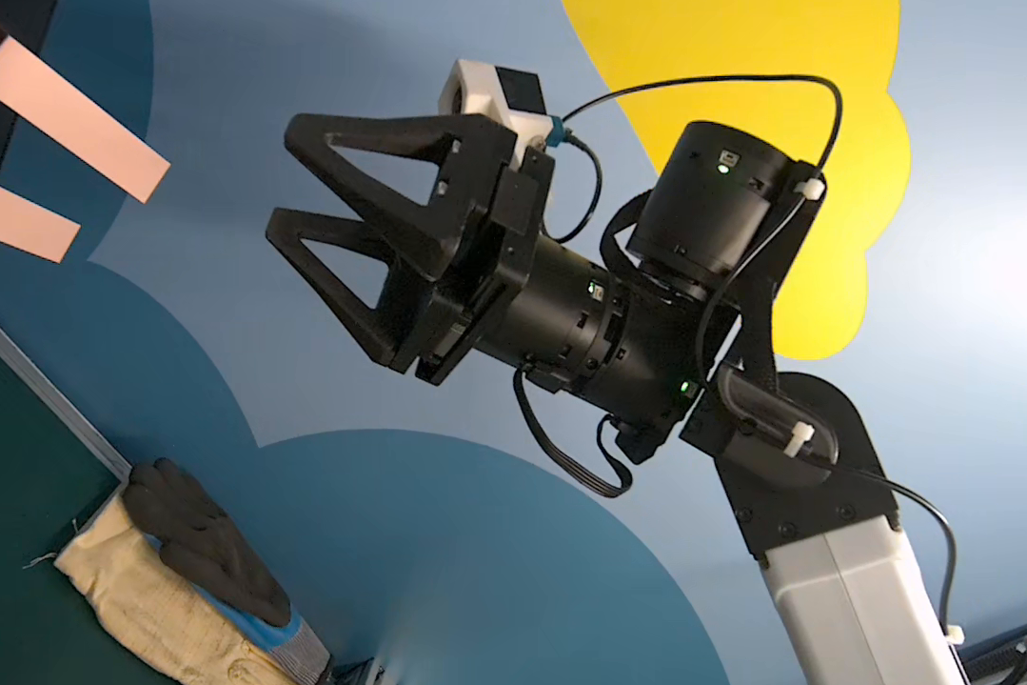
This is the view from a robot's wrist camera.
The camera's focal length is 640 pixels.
Tip to tip, the black glove at (x=208, y=553) measures about 7 inches.
The distance from the camera to the black glove at (x=208, y=553) is 22 inches.
The estimated depth of the beige fabric glove at (x=158, y=616) from the camera is 20 inches.
